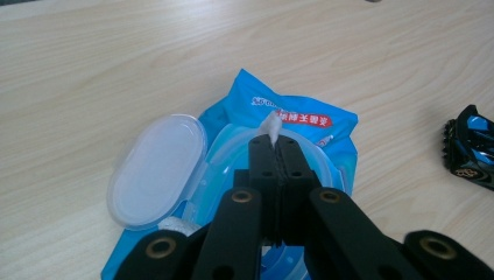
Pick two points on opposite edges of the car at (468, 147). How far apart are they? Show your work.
Actual size ≈ 7.7 cm
Opposite edges: (468, 105), (468, 180)
Size in pixels = 180 − 105 = 75 px
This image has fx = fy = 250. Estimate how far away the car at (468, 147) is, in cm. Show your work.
Distance from the camera = focal length × actual size / size in pixels = 250 × 7.7 / 75 = 25.7 cm
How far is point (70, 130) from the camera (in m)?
0.209
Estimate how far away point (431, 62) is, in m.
0.325
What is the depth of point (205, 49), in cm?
26.6
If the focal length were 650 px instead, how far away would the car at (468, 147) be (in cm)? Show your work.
Distance from the camera = focal length × actual size / size in pixels = 650 × 7.7 / 75 = 66.7 cm
